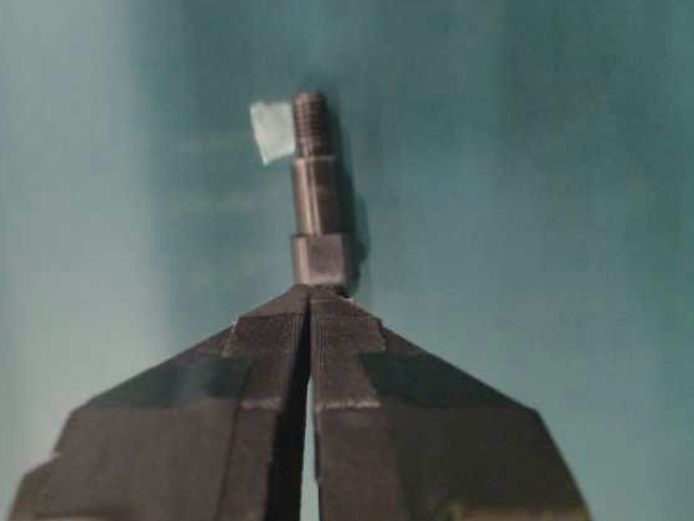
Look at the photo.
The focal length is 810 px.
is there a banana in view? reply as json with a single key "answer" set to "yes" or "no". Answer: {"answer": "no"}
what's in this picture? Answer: a dark gripper's two jaws are at the end of a stepped metal part with a threaded tip, which lies on a teal surface next to a small pale scrap.
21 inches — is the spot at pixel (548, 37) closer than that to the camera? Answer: Yes
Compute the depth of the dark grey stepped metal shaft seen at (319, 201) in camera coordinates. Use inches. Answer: About 8.6 inches
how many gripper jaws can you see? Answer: two jaws
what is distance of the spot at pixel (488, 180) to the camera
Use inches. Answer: About 9.1 inches
